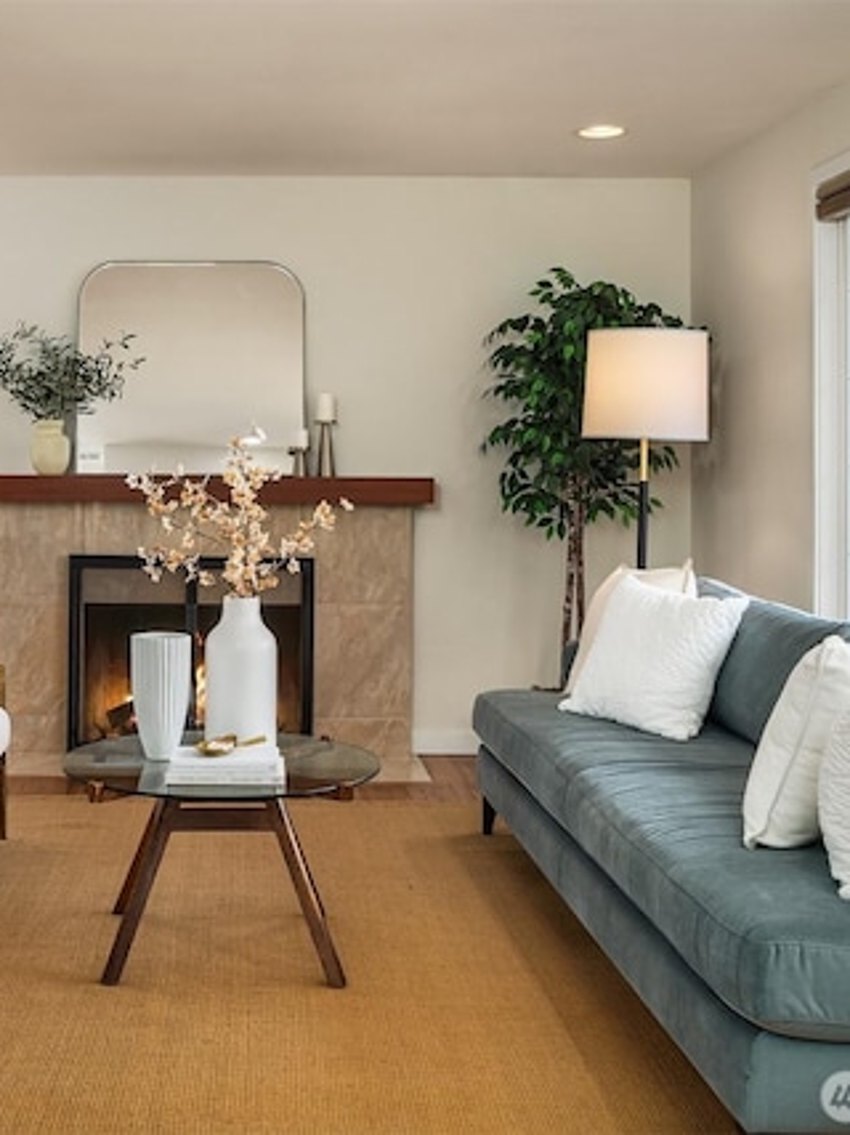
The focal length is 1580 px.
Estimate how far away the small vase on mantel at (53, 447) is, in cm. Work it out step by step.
Endpoints: (51, 418), (51, 476)
Actual size ~ 23.5 cm
Size in pixels = 476 - 418 = 58 px
Depth = focal length * actual size / size in pixels = 1580 * 23.5 / 58 = 640.2 cm
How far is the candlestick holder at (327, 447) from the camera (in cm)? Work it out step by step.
Endpoints: (327, 423), (327, 477)
Actual size ~ 22.5 cm
Size in pixels = 477 - 423 = 54 px
Depth = focal length * actual size / size in pixels = 1580 * 22.5 / 54 = 658.3 cm
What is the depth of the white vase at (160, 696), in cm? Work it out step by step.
Endpoints: (160, 631), (164, 761)
Actual size ~ 33.8 cm
Size in pixels = sqrt((164 - 160)**2 + (761 - 631)**2) = 130 px
Depth = focal length * actual size / size in pixels = 1580 * 33.8 / 130 = 410.8 cm
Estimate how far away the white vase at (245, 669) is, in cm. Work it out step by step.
Endpoints: (243, 596), (240, 741)
Actual size ~ 37.5 cm
Size in pixels = sqrt((243 - 240)**2 + (741 - 596)**2) = 145 px
Depth = focal length * actual size / size in pixels = 1580 * 37.5 / 145 = 408.6 cm
